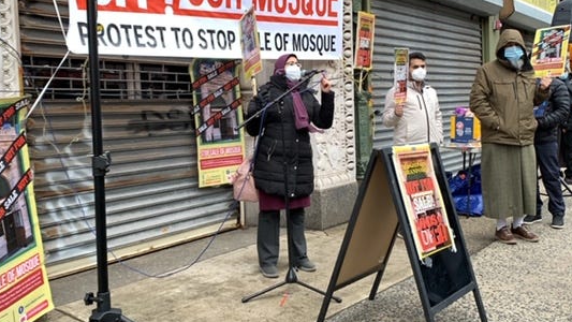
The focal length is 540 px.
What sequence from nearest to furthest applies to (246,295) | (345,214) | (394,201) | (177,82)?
1. (394,201)
2. (246,295)
3. (177,82)
4. (345,214)

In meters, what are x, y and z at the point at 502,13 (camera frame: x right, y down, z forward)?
(4.28, -2.92, 10.84)

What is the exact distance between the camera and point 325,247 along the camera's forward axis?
5482mm

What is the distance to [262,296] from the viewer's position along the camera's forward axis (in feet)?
13.4

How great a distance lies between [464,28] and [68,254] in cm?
814

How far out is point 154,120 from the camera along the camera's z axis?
5.19m

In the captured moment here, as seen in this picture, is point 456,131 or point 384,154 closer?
point 384,154

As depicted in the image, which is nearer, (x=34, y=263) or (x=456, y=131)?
(x=34, y=263)

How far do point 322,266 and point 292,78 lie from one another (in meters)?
1.71

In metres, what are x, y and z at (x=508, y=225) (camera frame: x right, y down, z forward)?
(2.35, 0.69, 5.81)

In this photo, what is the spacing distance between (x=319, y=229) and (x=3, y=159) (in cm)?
376

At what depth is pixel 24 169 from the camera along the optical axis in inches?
130

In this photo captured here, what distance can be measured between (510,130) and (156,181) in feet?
11.2

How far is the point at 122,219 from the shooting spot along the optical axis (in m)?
4.97

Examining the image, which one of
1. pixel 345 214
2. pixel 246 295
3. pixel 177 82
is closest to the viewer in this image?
pixel 246 295

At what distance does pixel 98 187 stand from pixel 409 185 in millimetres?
1764

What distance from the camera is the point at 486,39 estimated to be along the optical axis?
35.2 feet

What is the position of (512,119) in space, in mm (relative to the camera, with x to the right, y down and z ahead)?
(2142, -391, 5195)

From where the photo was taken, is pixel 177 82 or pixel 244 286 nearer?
pixel 244 286

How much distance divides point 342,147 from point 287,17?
66.5 inches

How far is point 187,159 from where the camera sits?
5529 millimetres

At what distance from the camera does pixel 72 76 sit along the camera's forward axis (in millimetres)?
4529

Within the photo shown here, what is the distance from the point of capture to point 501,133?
5245 mm
